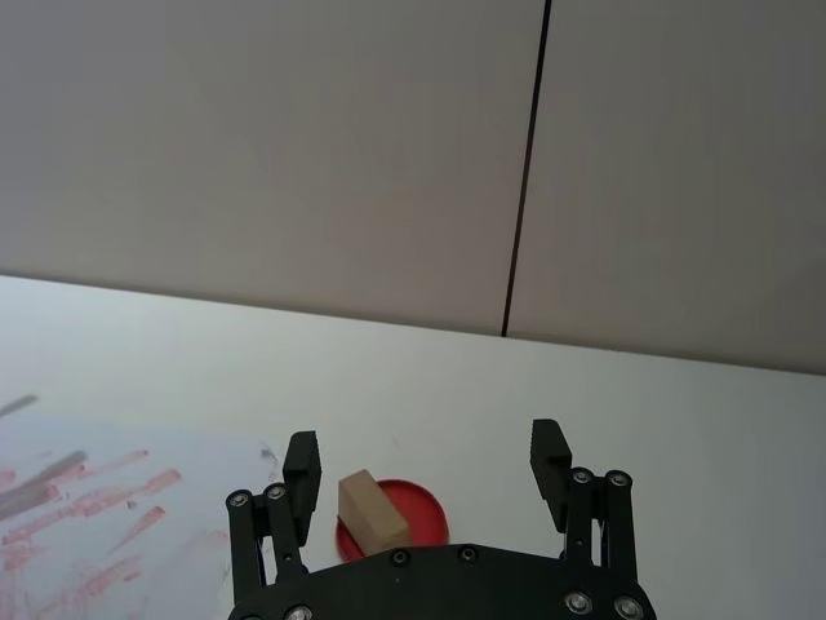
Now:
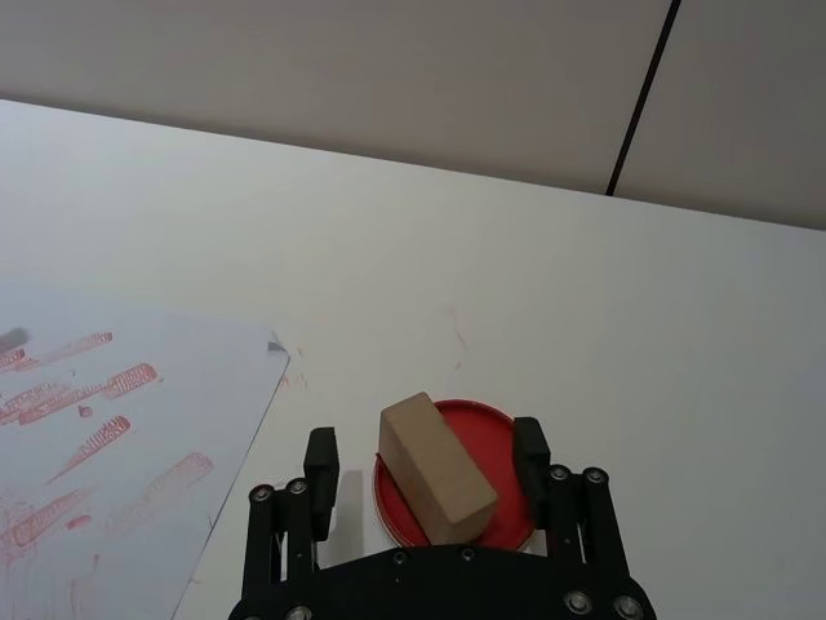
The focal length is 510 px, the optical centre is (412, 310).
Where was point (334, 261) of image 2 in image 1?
[307, 391]
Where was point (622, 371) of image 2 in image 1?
[504, 456]
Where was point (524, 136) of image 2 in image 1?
[439, 298]
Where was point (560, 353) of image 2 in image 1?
[463, 446]
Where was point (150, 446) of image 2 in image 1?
[180, 525]
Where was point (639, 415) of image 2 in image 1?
[514, 484]
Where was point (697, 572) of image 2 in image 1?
hidden
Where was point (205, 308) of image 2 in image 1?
[215, 428]
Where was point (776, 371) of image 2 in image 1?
[605, 450]
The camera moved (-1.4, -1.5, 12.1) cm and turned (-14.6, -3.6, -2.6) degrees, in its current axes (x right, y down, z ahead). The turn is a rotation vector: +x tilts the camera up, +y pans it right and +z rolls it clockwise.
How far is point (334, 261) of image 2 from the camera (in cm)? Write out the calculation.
Same point in image 1: (307, 391)
Lens distortion: small
Without the rotation = (307, 391) rotated by (14.6, 3.6, 2.6) degrees = (340, 256)
Disparity in x = 340 - 334 = 6 px, too small to triangulate
Depth by eye ≈ 27.4 cm
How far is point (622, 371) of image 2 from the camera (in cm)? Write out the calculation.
Same point in image 1: (504, 456)
Lens distortion: small
Without the rotation = (504, 456) rotated by (14.6, 3.6, 2.6) degrees = (530, 328)
Disparity in x = 530 - 622 = -92 px
Pixels from centre = 530 - 412 = 118 px
Depth = (focal length × move right - pixels from centre × move ahead) / disparity = (510 × (-1.4) - 118 × 12.1) / (-92) = (-714 - 1427.8) / (-92) = -2141.8 / (-92) = 23.3 cm
